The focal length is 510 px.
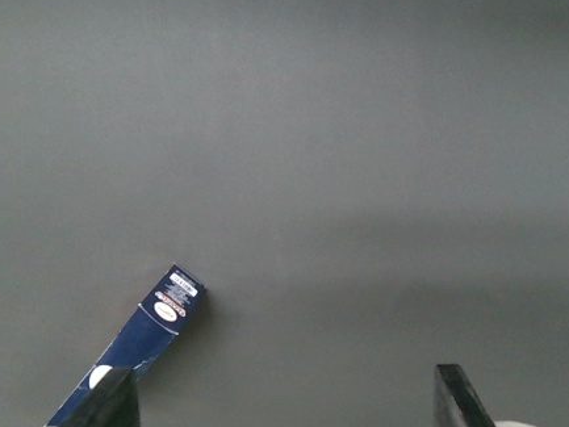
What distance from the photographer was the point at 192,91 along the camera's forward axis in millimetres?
536

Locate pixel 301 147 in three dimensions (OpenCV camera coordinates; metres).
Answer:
(0.019, -0.070, 0.539)

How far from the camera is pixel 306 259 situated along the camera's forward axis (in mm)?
562

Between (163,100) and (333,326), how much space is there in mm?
307

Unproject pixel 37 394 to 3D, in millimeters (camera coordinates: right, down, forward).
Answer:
(-285, 210, 612)

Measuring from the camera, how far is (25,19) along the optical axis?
533 millimetres

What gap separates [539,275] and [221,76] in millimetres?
406

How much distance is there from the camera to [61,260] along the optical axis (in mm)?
581

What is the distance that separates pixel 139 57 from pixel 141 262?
0.219m

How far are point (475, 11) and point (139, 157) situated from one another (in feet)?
1.249

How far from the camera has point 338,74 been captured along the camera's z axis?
0.522 metres

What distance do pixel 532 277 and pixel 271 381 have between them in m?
0.317

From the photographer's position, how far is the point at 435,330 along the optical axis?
566mm

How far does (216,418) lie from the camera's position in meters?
0.604

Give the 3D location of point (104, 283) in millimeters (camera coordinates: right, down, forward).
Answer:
(-199, 77, 581)

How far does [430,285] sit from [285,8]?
33.3 centimetres

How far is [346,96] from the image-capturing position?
52.6 cm

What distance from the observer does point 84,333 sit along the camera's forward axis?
0.592 meters
